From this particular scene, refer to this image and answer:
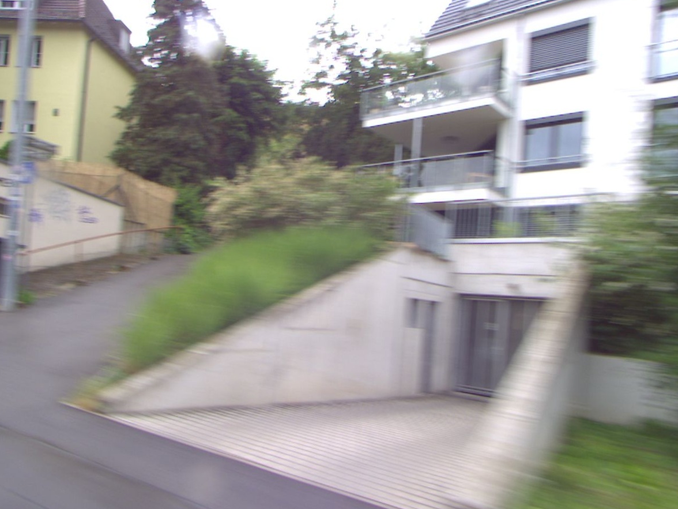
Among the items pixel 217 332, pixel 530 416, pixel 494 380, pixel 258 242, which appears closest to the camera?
pixel 530 416

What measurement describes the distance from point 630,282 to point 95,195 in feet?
51.5

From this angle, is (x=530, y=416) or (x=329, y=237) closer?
(x=530, y=416)

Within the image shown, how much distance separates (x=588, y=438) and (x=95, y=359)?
239 inches

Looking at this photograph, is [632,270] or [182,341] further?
[632,270]

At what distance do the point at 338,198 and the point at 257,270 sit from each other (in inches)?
150

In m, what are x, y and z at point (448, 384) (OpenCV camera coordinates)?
(2.68, 3.05, 13.86)

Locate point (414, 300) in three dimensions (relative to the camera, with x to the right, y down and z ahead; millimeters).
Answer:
(1648, 968, 12429)

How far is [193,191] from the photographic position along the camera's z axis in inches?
780

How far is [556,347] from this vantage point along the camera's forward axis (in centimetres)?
609

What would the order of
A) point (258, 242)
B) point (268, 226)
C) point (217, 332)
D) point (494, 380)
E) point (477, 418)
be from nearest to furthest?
point (217, 332)
point (477, 418)
point (258, 242)
point (268, 226)
point (494, 380)

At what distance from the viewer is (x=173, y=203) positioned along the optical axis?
1965 centimetres

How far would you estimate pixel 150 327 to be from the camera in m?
6.46

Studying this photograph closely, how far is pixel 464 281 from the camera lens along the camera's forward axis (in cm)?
1390

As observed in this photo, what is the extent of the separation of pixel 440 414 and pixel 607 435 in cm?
284

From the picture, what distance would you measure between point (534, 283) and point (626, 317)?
4750 millimetres

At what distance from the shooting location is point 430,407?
34.7 feet

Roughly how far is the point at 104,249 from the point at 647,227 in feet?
46.7

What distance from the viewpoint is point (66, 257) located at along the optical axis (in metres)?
14.8

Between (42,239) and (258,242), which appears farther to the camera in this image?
(42,239)

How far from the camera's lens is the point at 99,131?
26.5 m

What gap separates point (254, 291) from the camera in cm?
758

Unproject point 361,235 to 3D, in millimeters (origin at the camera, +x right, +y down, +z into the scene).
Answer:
(421, -338, 10760)
